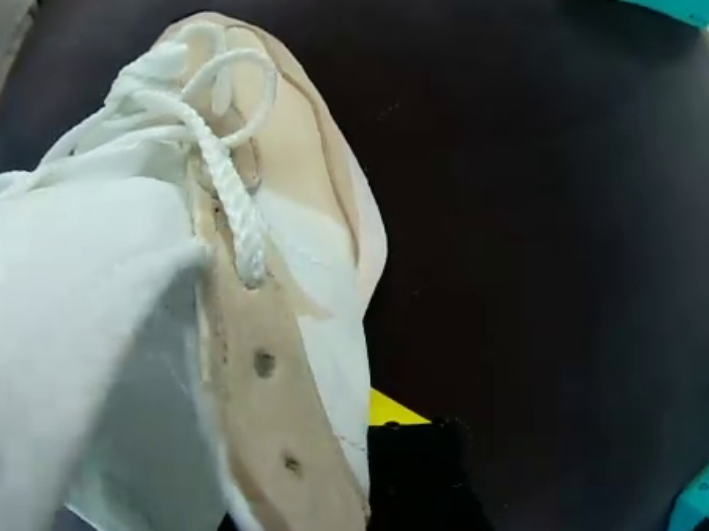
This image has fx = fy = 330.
Question: I'd like the distance from the camera to the spot at 426,383.
Answer: 14.1 cm

Question: What depth does the camera see the spot at 424,60 at?
Answer: 15.5 cm

Question: Depth to the spot at 586,48, please.
Answer: 14.8 cm

Question: What's the depth to the spot at 388,290?
Answer: 14.6 cm

Question: How far from the camera would you say the spot at 369,337 is?
Answer: 14.5 cm

Question: Say the depth of the spot at 519,424.
Answer: 13.5 cm

